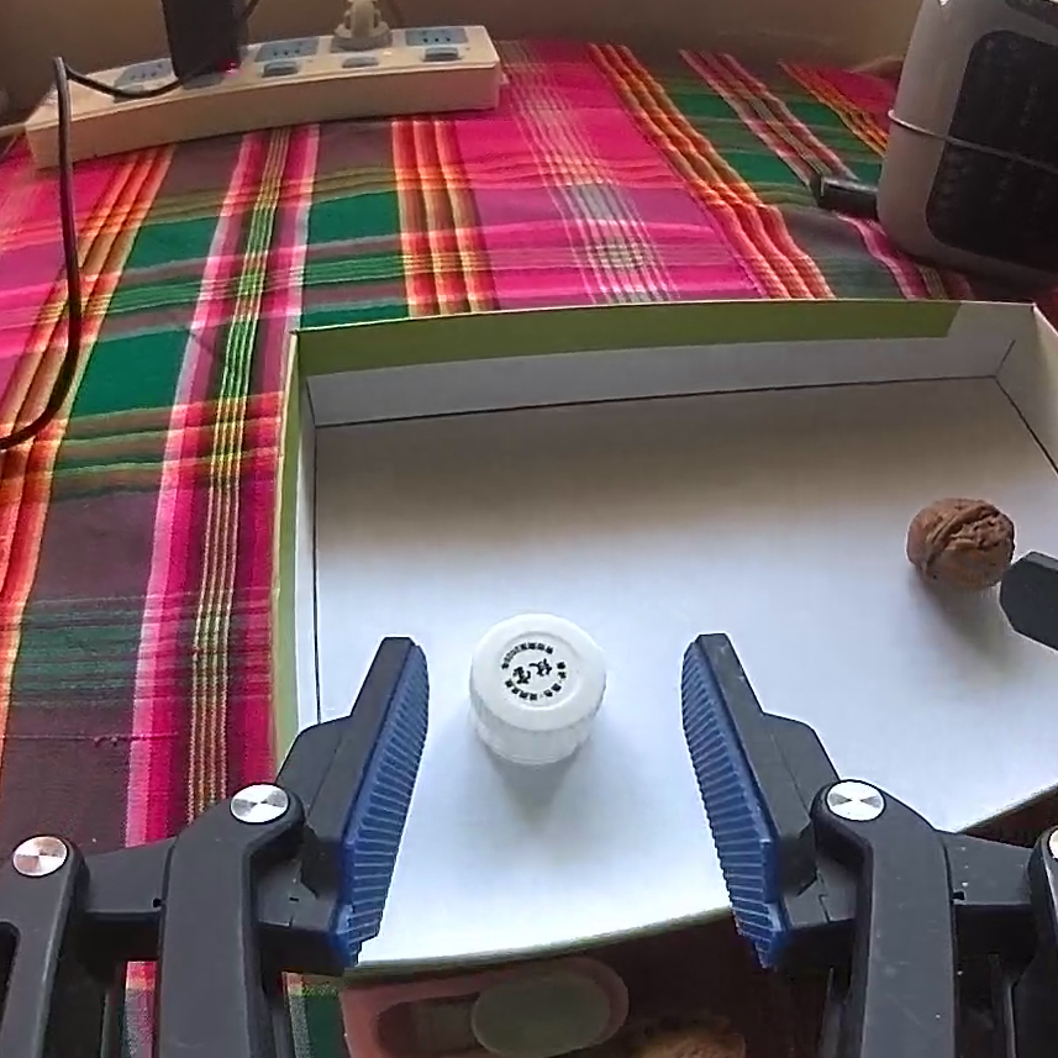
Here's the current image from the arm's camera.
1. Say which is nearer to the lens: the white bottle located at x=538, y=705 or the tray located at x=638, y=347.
The white bottle, it seems.
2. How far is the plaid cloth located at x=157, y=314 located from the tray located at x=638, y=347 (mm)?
~162 mm
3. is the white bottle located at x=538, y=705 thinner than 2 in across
yes
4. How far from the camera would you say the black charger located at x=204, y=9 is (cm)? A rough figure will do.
Looks like 30 cm.
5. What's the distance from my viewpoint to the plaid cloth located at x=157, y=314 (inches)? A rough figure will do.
The depth is 9 in.
